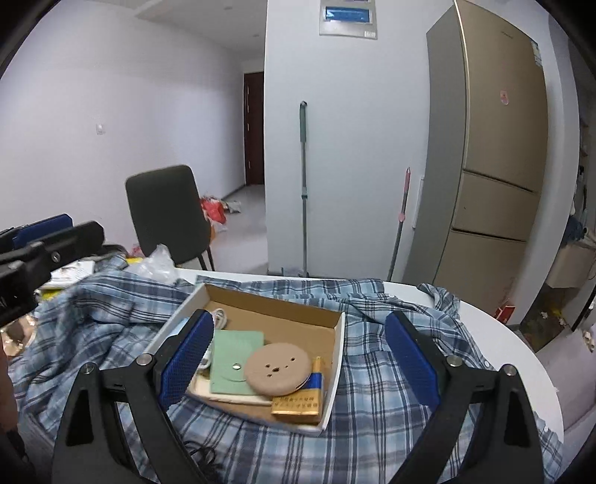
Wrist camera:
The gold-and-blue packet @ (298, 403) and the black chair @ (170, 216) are 103.2 centimeters apart.
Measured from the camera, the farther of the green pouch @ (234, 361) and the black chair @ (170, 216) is the black chair.
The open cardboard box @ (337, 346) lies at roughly 29.1 centimeters from the camera.
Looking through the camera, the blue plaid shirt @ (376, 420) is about 20.6 centimeters away.
